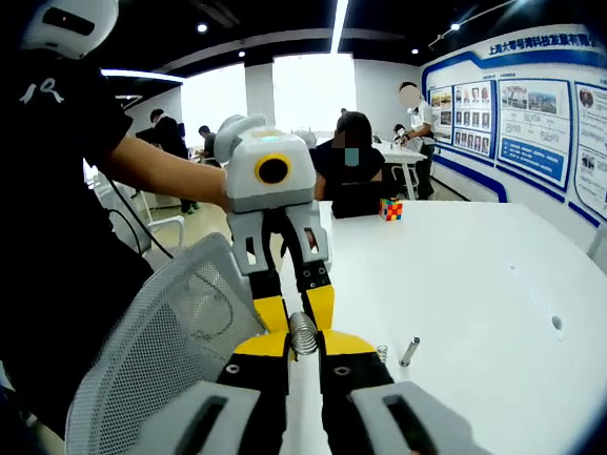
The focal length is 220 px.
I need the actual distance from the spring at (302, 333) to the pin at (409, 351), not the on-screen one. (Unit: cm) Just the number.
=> 20.6
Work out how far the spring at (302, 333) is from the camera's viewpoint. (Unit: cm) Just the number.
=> 11.6
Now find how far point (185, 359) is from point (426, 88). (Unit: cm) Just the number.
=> 515.6
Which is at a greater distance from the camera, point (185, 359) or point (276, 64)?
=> point (276, 64)
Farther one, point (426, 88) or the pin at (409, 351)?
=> point (426, 88)
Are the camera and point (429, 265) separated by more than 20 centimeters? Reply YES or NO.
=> YES
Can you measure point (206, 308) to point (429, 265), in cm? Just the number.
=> 45.8
